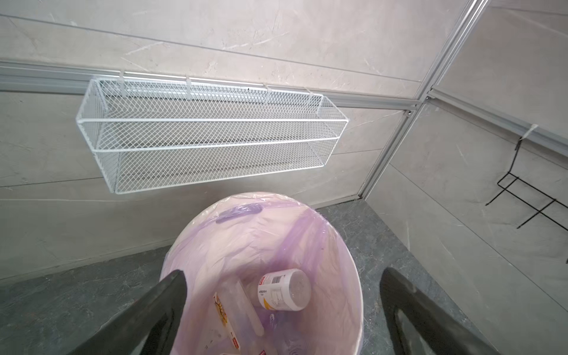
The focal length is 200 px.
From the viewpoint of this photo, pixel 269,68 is 41.5 cm away.
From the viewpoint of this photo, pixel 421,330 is 6.7 cm away.
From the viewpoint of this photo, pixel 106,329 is 6.2 cm away.
